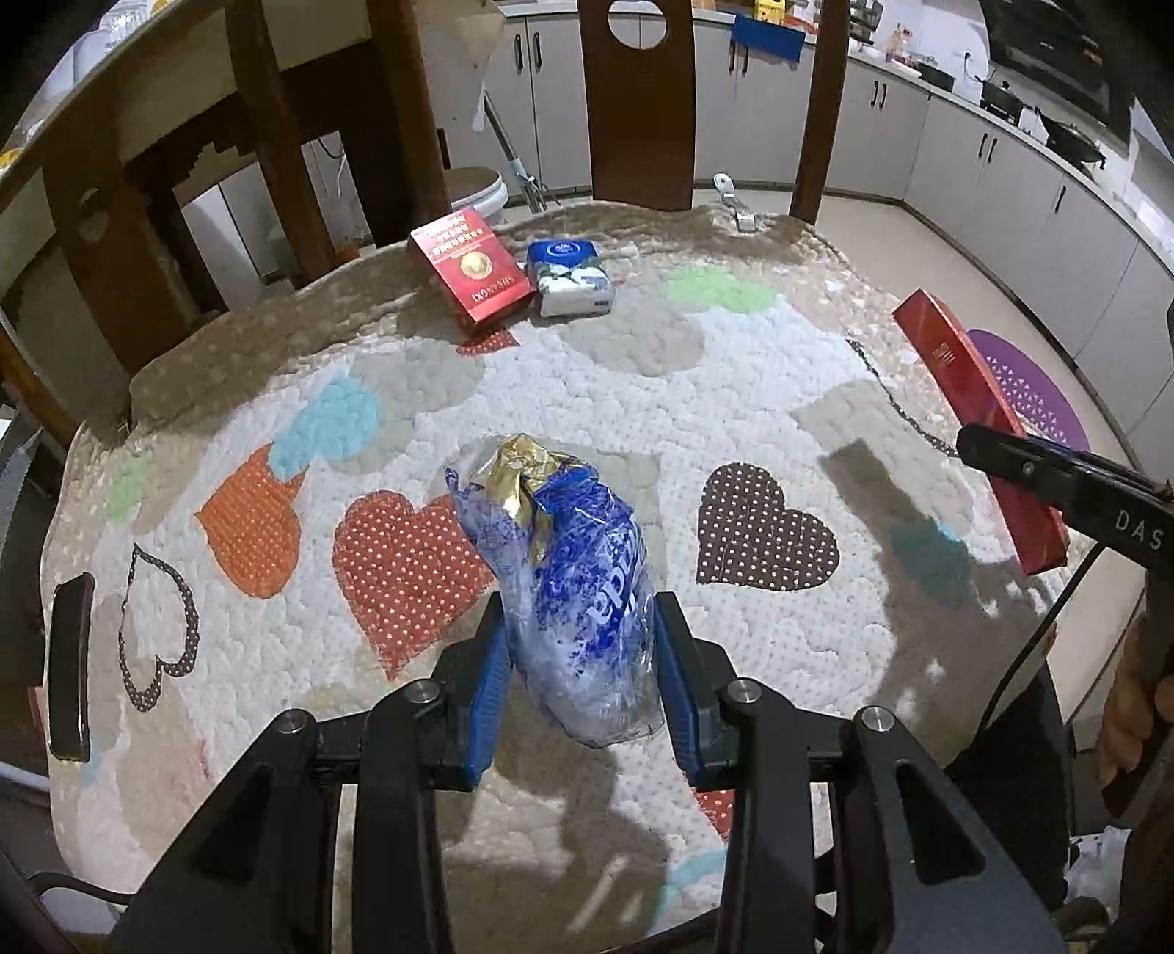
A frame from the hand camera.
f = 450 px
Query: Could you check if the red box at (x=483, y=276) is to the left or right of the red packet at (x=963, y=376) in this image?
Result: left
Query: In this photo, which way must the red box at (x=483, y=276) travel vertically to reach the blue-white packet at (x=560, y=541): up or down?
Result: down
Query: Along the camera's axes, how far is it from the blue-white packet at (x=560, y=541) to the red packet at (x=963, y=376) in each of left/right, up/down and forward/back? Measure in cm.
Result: 16.7 right, 6.0 up, 3.5 forward
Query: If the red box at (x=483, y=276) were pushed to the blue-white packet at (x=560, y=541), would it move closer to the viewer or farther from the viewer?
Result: closer
